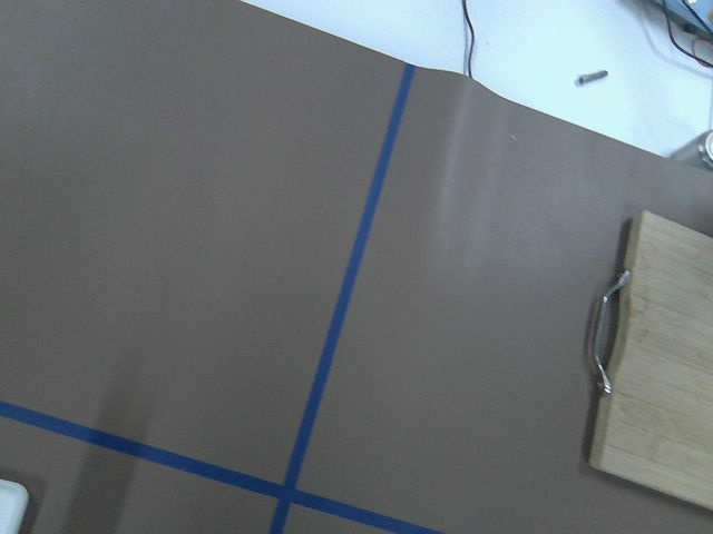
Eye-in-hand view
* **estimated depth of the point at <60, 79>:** 16.9 inches
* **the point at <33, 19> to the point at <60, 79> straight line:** 2.4 inches
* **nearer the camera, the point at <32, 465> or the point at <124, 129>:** The point at <32, 465>
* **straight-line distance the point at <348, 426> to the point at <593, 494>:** 8.6 inches
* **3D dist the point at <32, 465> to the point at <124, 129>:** 10.5 inches
